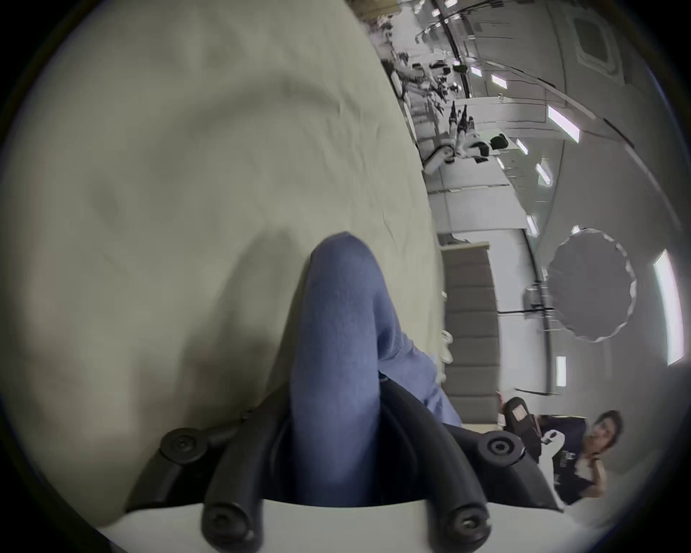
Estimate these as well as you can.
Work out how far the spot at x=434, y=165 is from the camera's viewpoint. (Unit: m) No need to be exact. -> around 2.25 meters
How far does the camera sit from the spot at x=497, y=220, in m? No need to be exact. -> around 2.40 meters
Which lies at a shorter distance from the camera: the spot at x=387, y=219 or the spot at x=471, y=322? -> the spot at x=387, y=219
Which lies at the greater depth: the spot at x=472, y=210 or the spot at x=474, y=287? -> the spot at x=472, y=210
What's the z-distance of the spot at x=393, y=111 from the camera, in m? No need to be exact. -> around 0.42 meters
